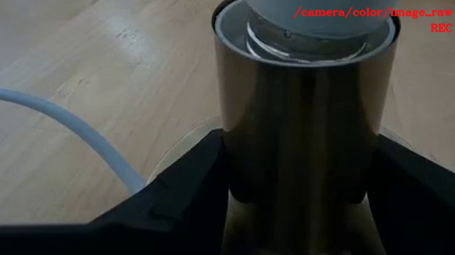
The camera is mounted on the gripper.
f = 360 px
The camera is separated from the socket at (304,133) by 7.6 centimetres.
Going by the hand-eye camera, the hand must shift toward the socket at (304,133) up.
